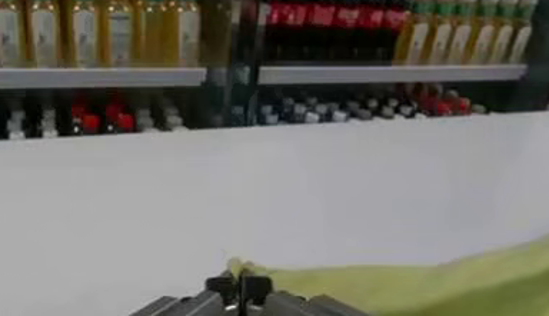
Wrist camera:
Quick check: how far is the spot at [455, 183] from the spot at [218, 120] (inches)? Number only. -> 23.6
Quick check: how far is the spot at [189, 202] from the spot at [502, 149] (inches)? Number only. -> 16.6
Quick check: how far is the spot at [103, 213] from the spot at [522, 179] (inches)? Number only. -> 17.6
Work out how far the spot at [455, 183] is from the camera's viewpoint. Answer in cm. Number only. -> 51.0
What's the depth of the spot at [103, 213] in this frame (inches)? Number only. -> 13.9
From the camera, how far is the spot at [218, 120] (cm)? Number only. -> 101.5
